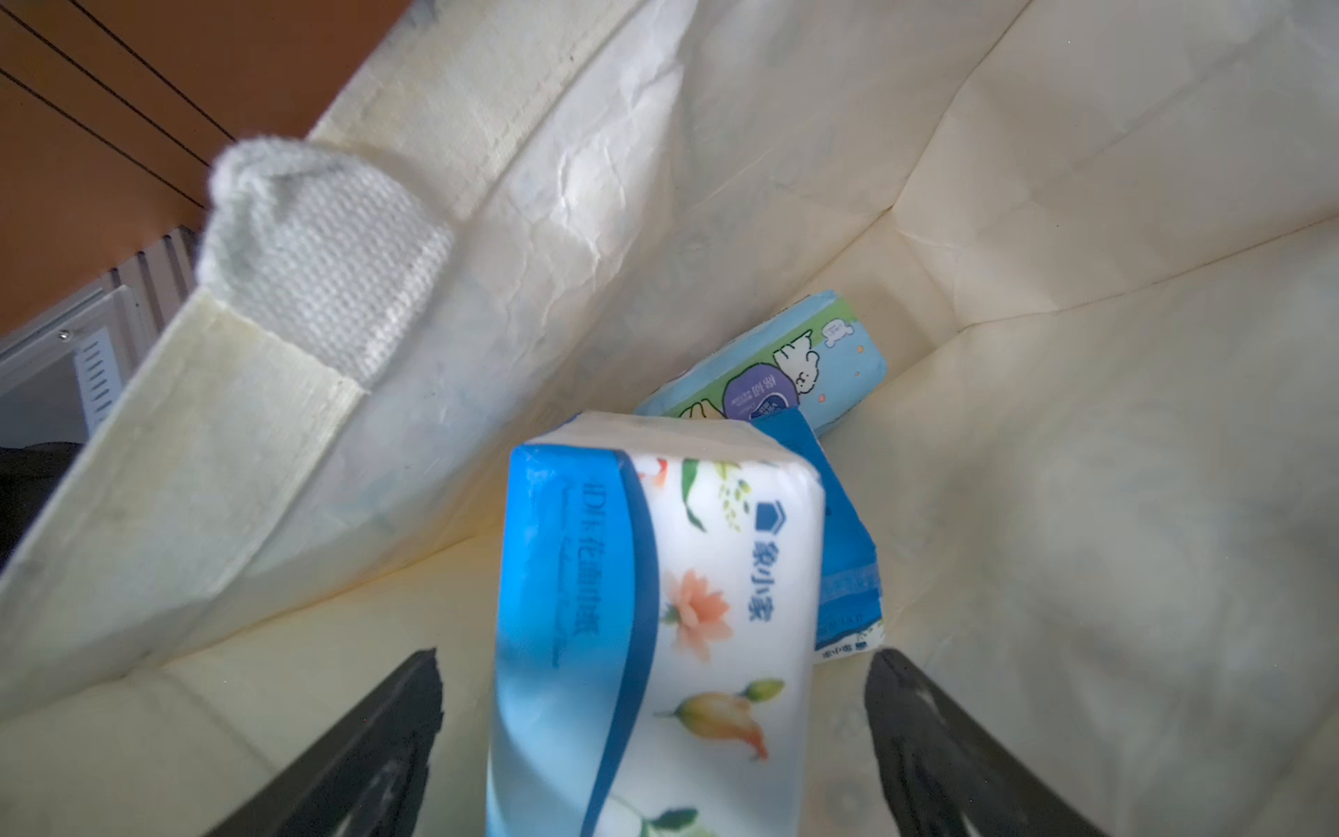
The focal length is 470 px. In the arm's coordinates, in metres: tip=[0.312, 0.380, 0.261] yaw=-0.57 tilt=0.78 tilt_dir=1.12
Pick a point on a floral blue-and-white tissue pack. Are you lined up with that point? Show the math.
Floral blue-and-white tissue pack: pixel (653, 615)
Where the gripper would land if lowered vertically: (659, 678)
Offset right in the image ≈ 0.000 m
Offset up in the image ≈ 0.012 m
Image right, in the arm's axes = (cos(yaw), sin(yaw)) = (cos(-0.57), sin(-0.57)) = (0.842, -0.540)
Image up, in the arm's axes = (-sin(yaw), cos(yaw)) = (0.540, 0.842)
Move = offset right × image right + offset up × image up = 0.000 × (0.842, -0.540) + 0.012 × (0.540, 0.842) = (0.006, 0.010) m
Target = tip + move = (0.312, 0.380) + (0.006, 0.010) = (0.318, 0.390) m
Length of the move = √(0.006² + 0.010²) = 0.012 m
Lined up (within 0.02 m)? 0.012 < 0.02, so yes
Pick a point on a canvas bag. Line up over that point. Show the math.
Canvas bag: pixel (1016, 217)
Where the gripper would land if lowered vertically: (659, 678)
Offset right in the image ≈ 0.176 m
Offset up in the image ≈ 0.187 m
Image right, in the arm's axes = (cos(yaw), sin(yaw)) = (cos(-0.57), sin(-0.57)) = (0.842, -0.540)
Image up, in the arm's axes = (-sin(yaw), cos(yaw)) = (0.540, 0.842)
Move = offset right × image right + offset up × image up = 0.176 × (0.842, -0.540) + 0.187 × (0.540, 0.842) = (0.249, 0.062) m
Target = tip + move = (0.312, 0.380) + (0.249, 0.062) = (0.561, 0.442) m
Length of the move = √(0.249² + 0.062²) = 0.257 m
Lined up already (within 0.02 m)? 0.257 ≥ 0.02, so no
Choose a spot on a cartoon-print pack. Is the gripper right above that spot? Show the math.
Cartoon-print pack: pixel (782, 371)
Where the gripper would land if lowered vertically: (659, 678)
Offset right in the image ≈ 0.054 m
Offset up in the image ≈ 0.124 m
Image right, in the arm's axes = (cos(yaw), sin(yaw)) = (cos(-0.57), sin(-0.57)) = (0.842, -0.540)
Image up, in the arm's axes = (-sin(yaw), cos(yaw)) = (0.540, 0.842)
Move = offset right × image right + offset up × image up = 0.054 × (0.842, -0.540) + 0.124 × (0.540, 0.842) = (0.112, 0.075) m
Target = tip + move = (0.312, 0.380) + (0.112, 0.075) = (0.424, 0.455) m
Length of the move = √(0.112² + 0.075²) = 0.135 m
Lined up (within 0.02 m)? 0.135 ≥ 0.02, so no
